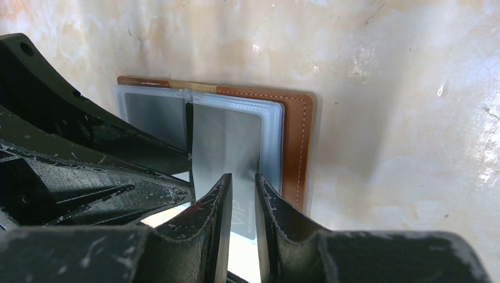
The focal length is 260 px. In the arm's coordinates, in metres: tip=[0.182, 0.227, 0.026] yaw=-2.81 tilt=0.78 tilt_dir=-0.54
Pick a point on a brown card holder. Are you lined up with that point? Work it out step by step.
Brown card holder: pixel (296, 100)
Going straight down, the gripper lands at: (248, 175)
Offset right in the picture ≈ 0.025 m
Offset up in the picture ≈ 0.046 m
Picture right, in the arm's axes = (cos(yaw), sin(yaw)) = (cos(-2.81), sin(-2.81)) = (-0.946, -0.326)
Picture up, in the arm's axes = (-sin(yaw), cos(yaw)) = (0.326, -0.946)
Move = offset right × picture right + offset up × picture up = 0.025 × (-0.946, -0.326) + 0.046 × (0.326, -0.946) = (-0.009, -0.052) m
Target = tip + move = (0.182, 0.227) + (-0.009, -0.052) = (0.173, 0.175) m
Length of the move = √((-0.009)² + (-0.052)²) = 0.053 m
Lined up (within 0.02 m)? 0.053 ≥ 0.02, so no
